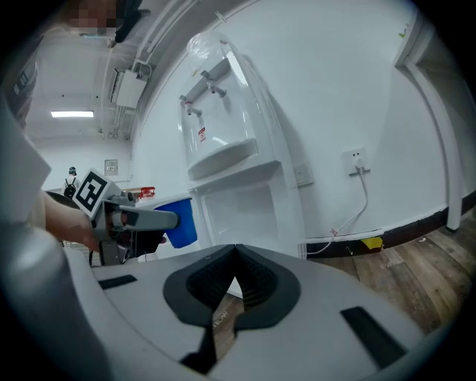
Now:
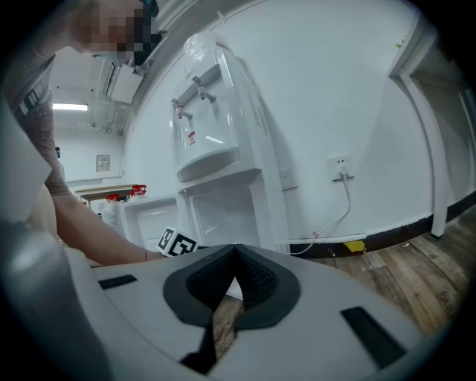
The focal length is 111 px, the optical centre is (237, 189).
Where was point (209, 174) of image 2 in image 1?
[224, 170]
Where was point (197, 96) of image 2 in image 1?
[206, 91]
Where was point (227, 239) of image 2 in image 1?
[241, 239]
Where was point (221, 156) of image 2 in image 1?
[236, 150]
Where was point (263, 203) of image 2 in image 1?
[284, 199]
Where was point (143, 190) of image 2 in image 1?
[152, 192]
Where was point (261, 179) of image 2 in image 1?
[281, 173]
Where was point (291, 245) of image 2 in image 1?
[307, 245]
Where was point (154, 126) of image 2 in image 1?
[161, 129]
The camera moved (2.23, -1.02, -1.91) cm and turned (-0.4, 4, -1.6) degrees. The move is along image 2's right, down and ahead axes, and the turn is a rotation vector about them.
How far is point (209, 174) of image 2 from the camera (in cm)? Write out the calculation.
In image 1: (224, 170)
Lens distortion: small
With the camera's turn undone = (224, 170) rotated by (0.4, -4, 1.6) degrees = (217, 169)
Shift in x = 217 - 209 = 8 px, too small to triangulate
Estimated depth ≈ 26.9 cm
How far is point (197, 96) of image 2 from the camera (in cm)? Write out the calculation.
In image 1: (206, 91)
Lens distortion: too large to triangulate
Estimated depth ≈ 32.2 cm
